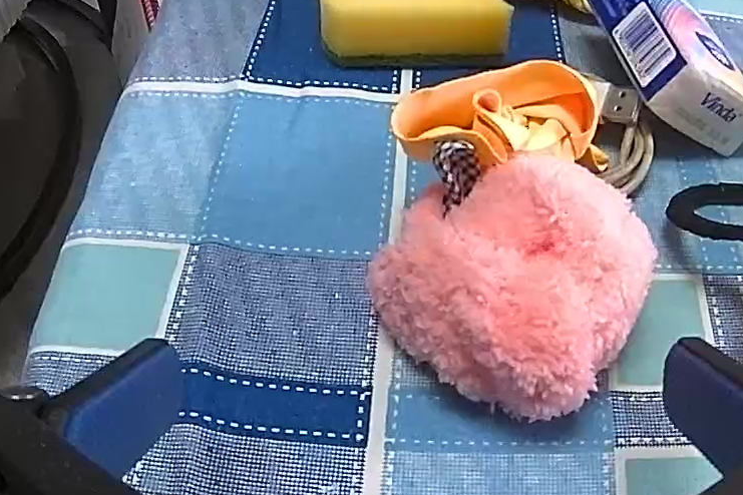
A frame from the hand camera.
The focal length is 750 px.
If you index the photo as a matrix with rows counted from the top, does the tissue pack at (665, 40) sit in an earlier row than the pink puff at (514, 294)?
Answer: Yes
Cropping steadily from the right border, which object starts losing pixels first: the pink puff at (514, 294) or the tissue pack at (665, 40)?
Answer: The tissue pack
Should a gripper that must stay clear of the tissue pack at (665, 40) avoid moving left from the pink puff at (514, 294), as seen by the camera?
Answer: No
